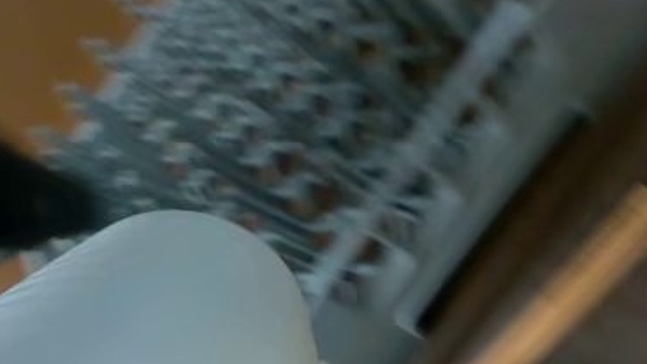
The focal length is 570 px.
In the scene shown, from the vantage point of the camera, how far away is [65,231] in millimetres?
206

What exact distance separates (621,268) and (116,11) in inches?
22.00

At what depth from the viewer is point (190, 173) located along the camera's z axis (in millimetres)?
512

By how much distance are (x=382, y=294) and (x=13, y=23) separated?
1.664ft

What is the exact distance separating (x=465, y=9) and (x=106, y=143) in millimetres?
400

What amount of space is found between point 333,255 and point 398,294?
53mm

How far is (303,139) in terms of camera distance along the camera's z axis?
17.17 inches

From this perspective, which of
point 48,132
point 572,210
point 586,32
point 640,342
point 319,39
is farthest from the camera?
point 48,132

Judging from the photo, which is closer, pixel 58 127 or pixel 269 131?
pixel 269 131

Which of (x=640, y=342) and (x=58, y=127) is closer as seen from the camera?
(x=640, y=342)

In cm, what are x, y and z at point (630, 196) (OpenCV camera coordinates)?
(15.2, 0.7, 28.2)

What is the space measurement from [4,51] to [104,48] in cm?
9.8

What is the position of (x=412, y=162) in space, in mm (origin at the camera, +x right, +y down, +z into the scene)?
(40, -8, 258)

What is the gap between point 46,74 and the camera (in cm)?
62.2

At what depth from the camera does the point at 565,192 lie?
11.87 inches

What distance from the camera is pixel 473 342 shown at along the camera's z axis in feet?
0.986

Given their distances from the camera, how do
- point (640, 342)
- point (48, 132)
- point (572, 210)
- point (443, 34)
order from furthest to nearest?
point (48, 132) → point (443, 34) → point (572, 210) → point (640, 342)

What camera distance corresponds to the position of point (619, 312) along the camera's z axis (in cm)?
26.5

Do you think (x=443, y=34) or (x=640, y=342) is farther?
(x=443, y=34)

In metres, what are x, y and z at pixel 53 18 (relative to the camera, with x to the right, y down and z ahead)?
(-0.279, -0.168, 0.604)

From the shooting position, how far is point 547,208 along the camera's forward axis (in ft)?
0.995

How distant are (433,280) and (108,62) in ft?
1.617

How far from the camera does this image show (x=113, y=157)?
0.595 meters
